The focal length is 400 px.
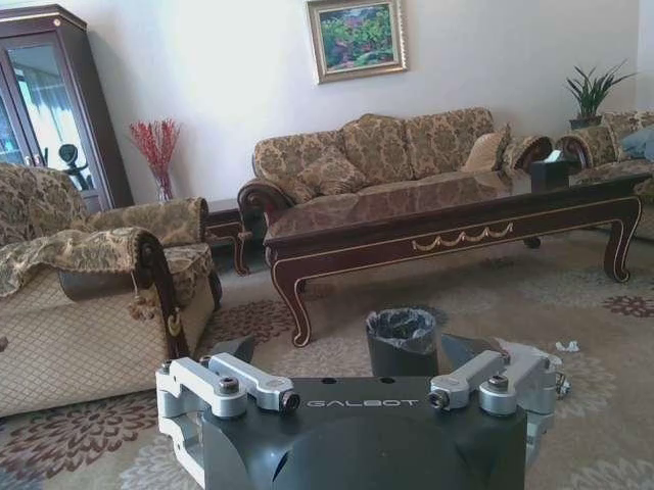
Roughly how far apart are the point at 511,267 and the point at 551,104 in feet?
7.535

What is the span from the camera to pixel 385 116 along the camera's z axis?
3.455m

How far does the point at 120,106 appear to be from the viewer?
3370 mm

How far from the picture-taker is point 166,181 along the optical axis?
3.388 metres

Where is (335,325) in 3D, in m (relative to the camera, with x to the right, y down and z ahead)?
(0.031, 0.358, 1.954)

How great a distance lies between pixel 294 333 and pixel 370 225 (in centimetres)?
60.2

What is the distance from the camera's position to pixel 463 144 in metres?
3.382

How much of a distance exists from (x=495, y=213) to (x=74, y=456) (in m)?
1.805

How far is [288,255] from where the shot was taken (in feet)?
5.530

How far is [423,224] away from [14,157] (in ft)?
10.042

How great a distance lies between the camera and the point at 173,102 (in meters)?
3.407

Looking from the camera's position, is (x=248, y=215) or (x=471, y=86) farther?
(x=471, y=86)

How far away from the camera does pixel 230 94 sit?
343.9cm

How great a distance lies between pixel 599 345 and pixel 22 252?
6.506ft

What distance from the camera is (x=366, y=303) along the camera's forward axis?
84.38 inches

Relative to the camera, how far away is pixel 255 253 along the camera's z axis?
358.4 cm

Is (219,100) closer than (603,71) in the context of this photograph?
Yes

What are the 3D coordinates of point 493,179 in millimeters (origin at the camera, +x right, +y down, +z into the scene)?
(945, -417, 2321)

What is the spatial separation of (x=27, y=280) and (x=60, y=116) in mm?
2358

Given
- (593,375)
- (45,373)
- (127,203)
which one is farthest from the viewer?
(127,203)

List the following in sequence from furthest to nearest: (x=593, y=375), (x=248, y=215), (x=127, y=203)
(x=127, y=203)
(x=248, y=215)
(x=593, y=375)

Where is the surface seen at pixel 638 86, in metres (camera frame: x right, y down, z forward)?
(2.888, -1.548, 3.747)

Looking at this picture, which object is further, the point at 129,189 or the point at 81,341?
the point at 129,189
